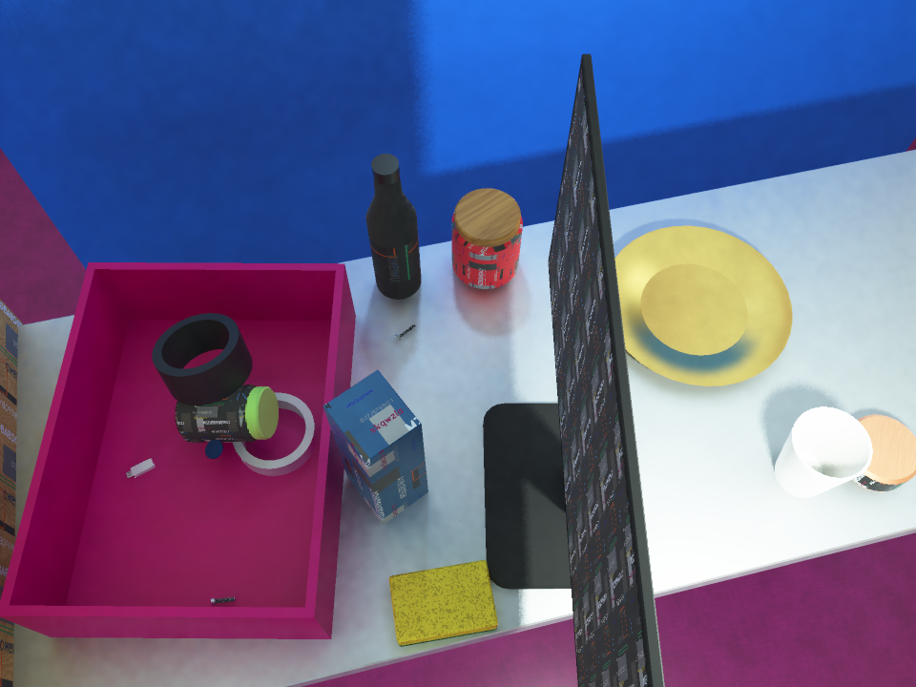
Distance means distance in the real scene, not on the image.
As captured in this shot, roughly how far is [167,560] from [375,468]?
30.2 cm

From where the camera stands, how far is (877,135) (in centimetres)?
169.4

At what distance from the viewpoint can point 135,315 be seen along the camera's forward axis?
1072 mm

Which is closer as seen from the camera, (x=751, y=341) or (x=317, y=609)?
(x=317, y=609)

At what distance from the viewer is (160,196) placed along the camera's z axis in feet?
4.469

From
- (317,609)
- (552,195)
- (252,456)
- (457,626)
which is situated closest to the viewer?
(317,609)

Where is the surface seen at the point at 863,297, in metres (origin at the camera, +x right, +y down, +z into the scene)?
(0.531, -0.060, 1.100)

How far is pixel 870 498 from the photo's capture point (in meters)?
0.970

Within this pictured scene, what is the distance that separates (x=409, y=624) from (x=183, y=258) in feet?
2.938

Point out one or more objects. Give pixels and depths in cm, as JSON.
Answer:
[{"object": "monitor", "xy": [587, 444], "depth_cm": 72.3}, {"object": "plug", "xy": [140, 468], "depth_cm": 97.8}]

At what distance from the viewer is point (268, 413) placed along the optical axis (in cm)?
94.7

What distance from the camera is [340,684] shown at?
162.2 centimetres

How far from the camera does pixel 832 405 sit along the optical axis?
1.026 metres

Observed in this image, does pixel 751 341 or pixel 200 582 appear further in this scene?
pixel 751 341

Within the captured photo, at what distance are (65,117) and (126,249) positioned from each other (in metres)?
0.315

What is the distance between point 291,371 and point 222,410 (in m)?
0.138

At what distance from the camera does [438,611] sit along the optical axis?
2.891 feet

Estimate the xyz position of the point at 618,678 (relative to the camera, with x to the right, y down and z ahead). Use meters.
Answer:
(0.113, 0.235, 0.589)
